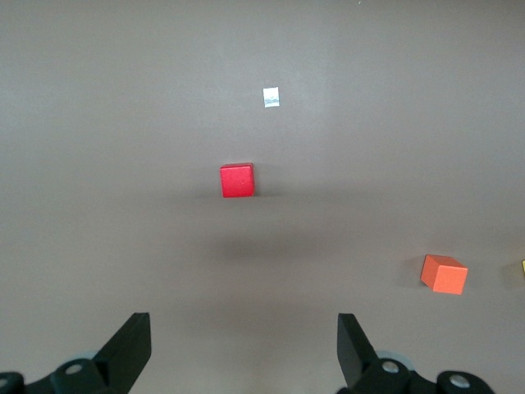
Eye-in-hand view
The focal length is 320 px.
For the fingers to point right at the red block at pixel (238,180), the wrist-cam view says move up.
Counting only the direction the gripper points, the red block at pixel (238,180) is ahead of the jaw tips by 35 cm.
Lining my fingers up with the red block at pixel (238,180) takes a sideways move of 3 cm to the left.
